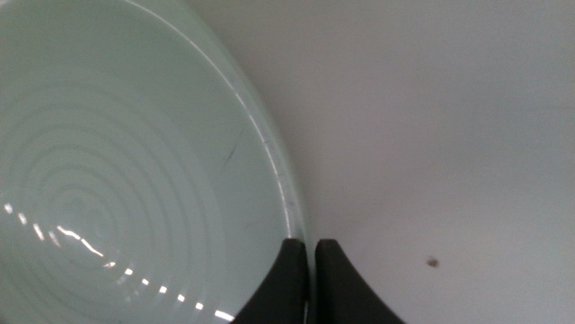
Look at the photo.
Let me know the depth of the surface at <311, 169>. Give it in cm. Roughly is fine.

14 centimeters

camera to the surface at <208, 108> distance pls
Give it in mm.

143 millimeters

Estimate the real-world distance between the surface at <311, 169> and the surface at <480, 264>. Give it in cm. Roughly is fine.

6 centimeters

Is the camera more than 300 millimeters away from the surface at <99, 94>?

No

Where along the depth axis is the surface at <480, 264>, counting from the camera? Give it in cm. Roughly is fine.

13 centimeters

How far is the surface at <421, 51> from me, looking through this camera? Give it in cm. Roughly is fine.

12 centimeters

